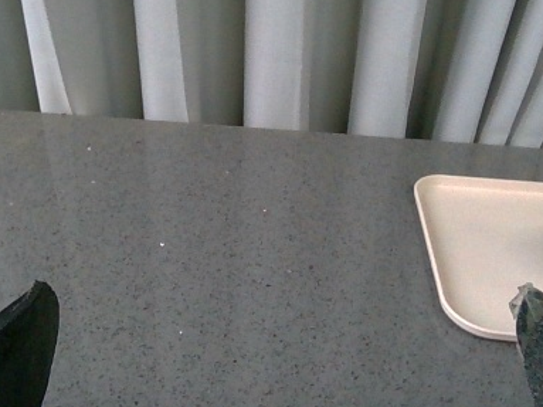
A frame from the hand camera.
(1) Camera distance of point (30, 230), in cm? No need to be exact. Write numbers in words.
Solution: Fifty-one centimetres
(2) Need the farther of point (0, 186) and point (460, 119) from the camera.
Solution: Point (460, 119)
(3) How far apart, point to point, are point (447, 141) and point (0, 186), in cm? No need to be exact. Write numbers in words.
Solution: Fifty-three centimetres
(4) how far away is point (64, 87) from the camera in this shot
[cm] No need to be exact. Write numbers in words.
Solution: Sixty-nine centimetres
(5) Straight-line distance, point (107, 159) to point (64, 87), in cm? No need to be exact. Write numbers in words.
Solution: Thirteen centimetres
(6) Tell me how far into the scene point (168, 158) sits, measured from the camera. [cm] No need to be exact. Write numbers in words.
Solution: Sixty-five centimetres
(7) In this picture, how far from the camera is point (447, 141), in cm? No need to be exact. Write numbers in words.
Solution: Seventy-two centimetres
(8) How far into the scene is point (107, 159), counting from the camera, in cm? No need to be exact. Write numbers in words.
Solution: Sixty-four centimetres
